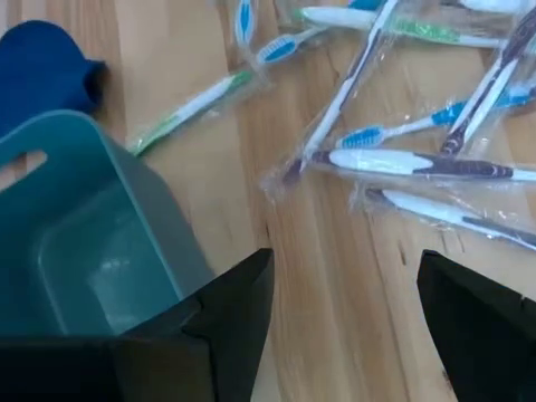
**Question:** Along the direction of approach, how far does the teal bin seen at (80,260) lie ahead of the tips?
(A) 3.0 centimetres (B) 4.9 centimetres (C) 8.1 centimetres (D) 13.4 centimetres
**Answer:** D

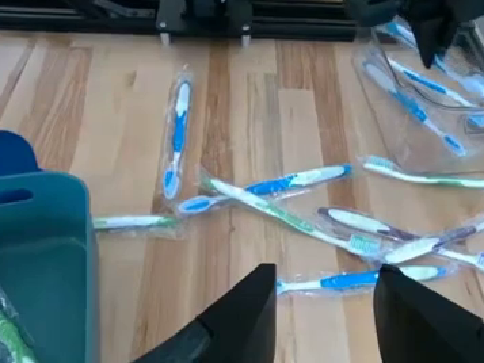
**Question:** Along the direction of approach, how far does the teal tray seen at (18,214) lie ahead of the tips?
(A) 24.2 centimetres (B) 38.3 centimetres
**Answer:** A

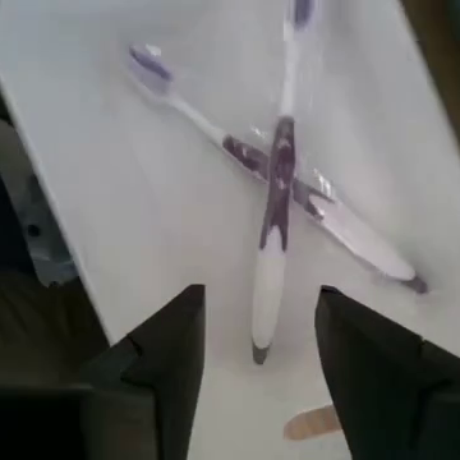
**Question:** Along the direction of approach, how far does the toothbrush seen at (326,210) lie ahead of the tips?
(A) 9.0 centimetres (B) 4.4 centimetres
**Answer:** A

